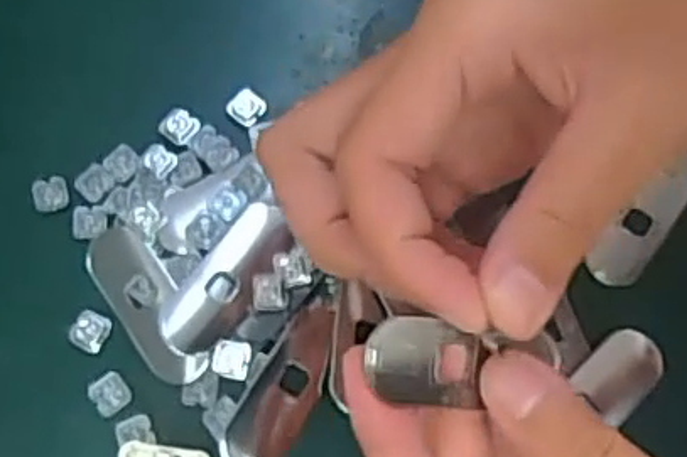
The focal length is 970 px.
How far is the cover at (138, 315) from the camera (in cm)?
27.8
